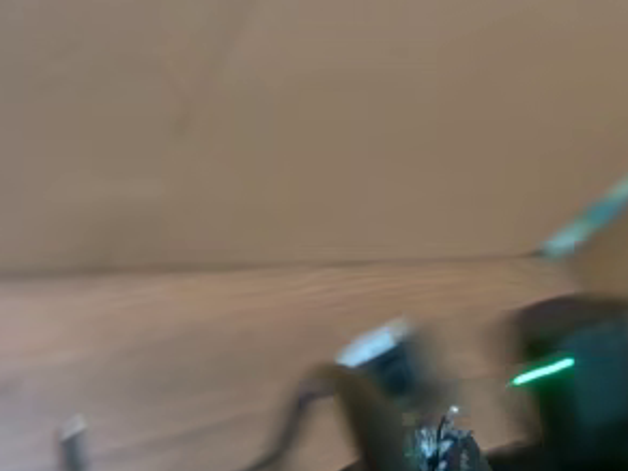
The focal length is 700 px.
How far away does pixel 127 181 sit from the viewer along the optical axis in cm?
58.2

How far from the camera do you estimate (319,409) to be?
2.240ft

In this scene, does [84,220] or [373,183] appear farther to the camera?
[373,183]

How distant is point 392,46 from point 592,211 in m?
0.65

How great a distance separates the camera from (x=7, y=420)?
547mm

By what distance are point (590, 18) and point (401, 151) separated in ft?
0.73

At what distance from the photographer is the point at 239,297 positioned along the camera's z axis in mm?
724

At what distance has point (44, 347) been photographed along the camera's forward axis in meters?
0.59

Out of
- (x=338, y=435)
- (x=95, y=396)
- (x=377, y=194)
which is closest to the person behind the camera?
(x=95, y=396)

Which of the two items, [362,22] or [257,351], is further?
[257,351]

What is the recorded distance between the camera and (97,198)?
584 millimetres

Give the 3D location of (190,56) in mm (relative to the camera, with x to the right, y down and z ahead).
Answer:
(-82, -123, 499)

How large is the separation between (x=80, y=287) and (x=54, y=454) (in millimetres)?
151

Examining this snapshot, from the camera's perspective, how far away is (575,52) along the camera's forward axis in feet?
2.16

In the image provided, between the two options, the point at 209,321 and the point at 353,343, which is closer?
the point at 209,321

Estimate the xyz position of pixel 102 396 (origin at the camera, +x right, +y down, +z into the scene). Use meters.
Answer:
(-0.163, 0.127, 0.591)

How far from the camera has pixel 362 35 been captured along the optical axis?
0.54 metres

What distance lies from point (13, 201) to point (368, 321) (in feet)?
1.26

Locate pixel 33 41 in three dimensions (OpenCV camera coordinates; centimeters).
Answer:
(-16.5, -11.7, 45.0)

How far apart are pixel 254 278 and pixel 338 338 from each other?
0.11 meters

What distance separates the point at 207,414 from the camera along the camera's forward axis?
0.62 meters

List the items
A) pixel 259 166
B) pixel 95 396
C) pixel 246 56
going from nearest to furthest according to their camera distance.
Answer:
1. pixel 246 56
2. pixel 95 396
3. pixel 259 166

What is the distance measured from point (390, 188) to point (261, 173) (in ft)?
0.53
